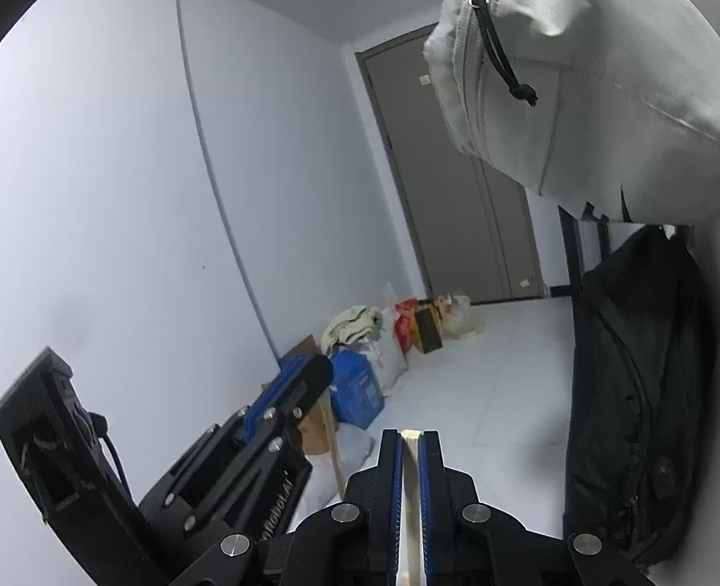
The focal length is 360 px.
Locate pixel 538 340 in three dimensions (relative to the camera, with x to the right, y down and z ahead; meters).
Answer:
(0.880, 0.217, 1.606)

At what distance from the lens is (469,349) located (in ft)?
5.792

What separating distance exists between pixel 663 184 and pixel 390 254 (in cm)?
218.7

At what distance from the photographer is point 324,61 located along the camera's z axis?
6.505ft

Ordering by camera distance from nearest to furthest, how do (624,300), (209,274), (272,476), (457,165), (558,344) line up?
(272,476) < (624,300) < (209,274) < (558,344) < (457,165)

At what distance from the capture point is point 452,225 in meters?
2.298

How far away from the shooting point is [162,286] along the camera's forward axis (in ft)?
3.437

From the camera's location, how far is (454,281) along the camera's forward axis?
7.981 feet

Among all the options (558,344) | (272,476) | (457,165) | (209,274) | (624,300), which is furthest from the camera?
(457,165)

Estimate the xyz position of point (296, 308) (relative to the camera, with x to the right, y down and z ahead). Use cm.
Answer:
(-27.9, 6.2, 156.0)

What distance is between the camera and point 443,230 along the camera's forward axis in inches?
92.05

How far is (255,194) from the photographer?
1447 millimetres

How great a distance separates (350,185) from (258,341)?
112.2cm

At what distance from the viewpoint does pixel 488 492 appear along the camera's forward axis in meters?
0.854

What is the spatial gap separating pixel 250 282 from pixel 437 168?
1.461 m

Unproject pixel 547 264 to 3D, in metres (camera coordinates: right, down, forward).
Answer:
(1.167, -0.212, 2.042)

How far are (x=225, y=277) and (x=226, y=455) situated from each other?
47.03 inches

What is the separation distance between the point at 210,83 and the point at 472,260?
6.189ft

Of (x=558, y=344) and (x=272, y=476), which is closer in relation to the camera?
(x=272, y=476)

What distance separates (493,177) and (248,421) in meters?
2.211

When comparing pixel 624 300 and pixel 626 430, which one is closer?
pixel 626 430

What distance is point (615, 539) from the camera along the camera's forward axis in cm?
24.1

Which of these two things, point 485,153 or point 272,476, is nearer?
point 272,476
